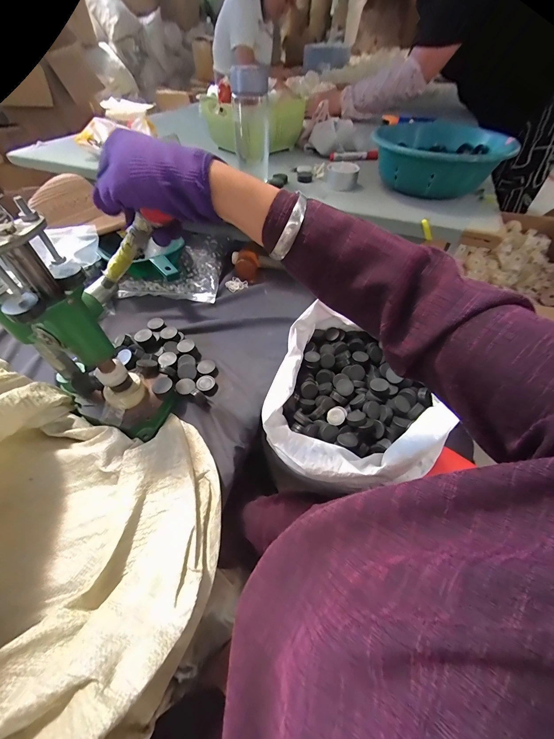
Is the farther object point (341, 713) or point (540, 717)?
point (341, 713)

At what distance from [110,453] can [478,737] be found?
43.2 cm

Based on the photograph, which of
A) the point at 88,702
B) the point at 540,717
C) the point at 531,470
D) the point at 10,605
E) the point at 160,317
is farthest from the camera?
the point at 160,317

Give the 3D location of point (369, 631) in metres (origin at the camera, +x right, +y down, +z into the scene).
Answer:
(0.056, 0.159, 0.169)

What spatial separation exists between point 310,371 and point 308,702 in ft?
1.487

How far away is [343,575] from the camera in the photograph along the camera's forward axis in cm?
24.1

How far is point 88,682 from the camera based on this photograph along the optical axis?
239mm

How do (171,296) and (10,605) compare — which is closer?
(10,605)

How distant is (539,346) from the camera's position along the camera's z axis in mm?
184

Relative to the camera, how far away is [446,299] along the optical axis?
22.3 centimetres

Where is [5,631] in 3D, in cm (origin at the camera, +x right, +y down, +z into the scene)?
(-29.7, 28.6, 30.5)

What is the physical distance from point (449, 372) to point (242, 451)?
0.309 m

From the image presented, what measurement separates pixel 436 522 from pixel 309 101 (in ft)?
4.216

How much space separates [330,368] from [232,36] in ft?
6.975

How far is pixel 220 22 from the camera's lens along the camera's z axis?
1616mm

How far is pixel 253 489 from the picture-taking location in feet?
2.588

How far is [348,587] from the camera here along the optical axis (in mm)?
223

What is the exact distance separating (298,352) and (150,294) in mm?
379

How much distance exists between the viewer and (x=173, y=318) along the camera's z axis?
2.006 feet

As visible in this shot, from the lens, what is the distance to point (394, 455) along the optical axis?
394 mm

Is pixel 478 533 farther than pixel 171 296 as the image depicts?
No

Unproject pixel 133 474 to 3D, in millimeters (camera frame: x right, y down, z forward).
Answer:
(-194, 142, 378)

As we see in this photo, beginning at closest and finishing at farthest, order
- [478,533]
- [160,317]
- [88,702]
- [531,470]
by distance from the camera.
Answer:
[531,470] → [478,533] → [88,702] → [160,317]
